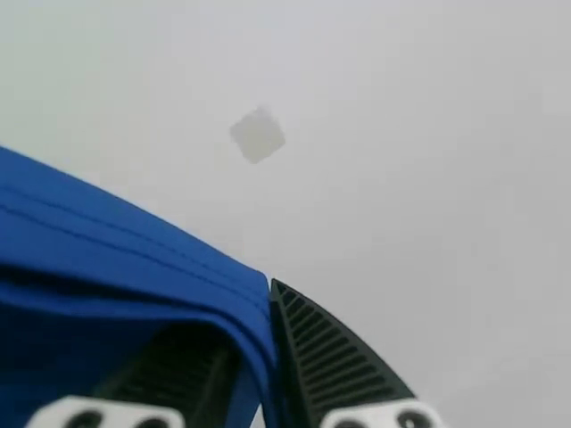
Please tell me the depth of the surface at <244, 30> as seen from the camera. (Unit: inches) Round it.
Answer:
About 20 in.
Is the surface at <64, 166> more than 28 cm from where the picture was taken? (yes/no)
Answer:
Yes.
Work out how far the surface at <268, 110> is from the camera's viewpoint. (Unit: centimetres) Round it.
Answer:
About 50 cm.
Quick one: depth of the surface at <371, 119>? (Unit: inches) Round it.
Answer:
About 20 in.
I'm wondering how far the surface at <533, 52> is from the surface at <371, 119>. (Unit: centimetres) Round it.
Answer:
About 20 cm.
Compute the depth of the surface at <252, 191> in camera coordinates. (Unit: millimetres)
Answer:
About 508 mm.
